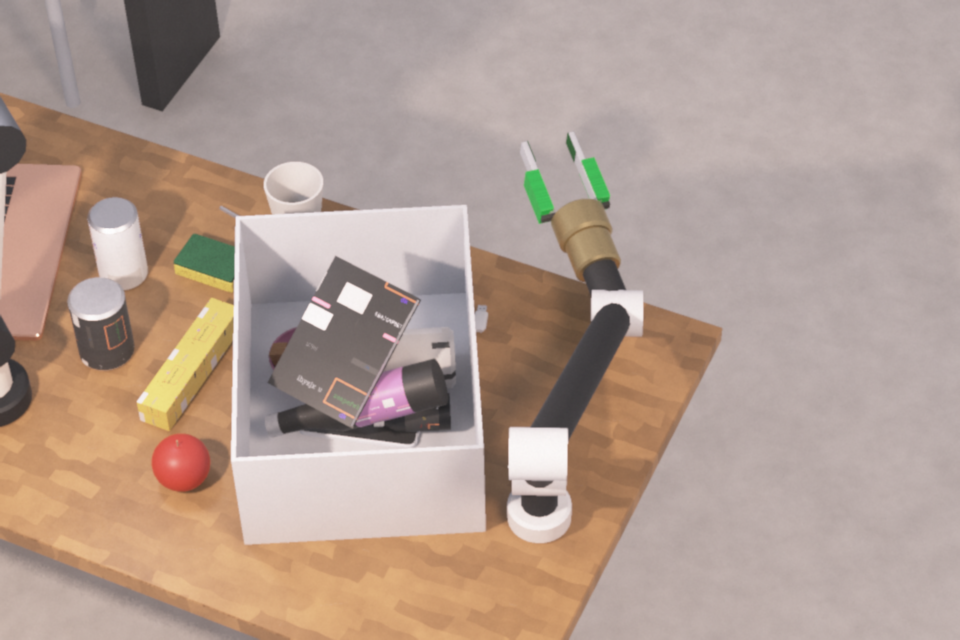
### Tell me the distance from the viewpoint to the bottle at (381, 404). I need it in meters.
2.94 m.

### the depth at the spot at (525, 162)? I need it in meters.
3.18 m.

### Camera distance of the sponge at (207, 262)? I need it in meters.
3.20 m.

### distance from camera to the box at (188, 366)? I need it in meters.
3.06 m.

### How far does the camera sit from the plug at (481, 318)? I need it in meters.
3.15 m.

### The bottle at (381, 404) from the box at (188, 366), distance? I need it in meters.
0.29 m.

